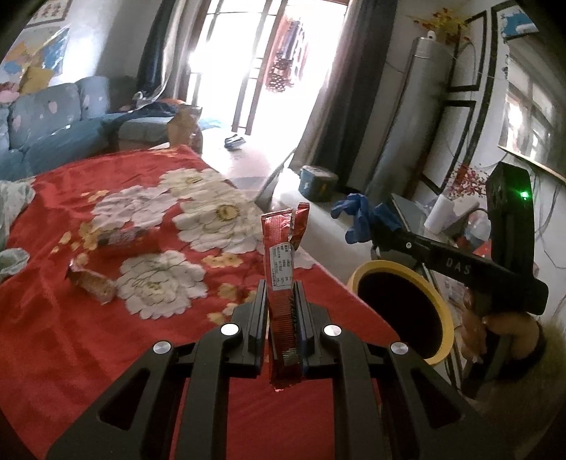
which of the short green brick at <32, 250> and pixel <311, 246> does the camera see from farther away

Not in this picture.

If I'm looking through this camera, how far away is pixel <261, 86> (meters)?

2.05

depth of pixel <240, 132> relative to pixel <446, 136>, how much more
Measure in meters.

1.08

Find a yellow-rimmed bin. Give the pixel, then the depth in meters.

<357, 277>, 0.40 m

